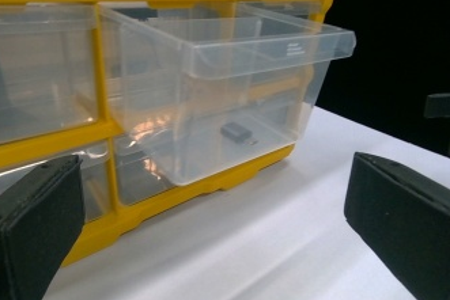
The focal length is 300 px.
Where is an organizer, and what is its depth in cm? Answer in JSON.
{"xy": [214, 75], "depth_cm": 12.3}
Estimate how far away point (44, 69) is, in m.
0.19
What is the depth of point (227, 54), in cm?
12.5
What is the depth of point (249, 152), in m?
0.19
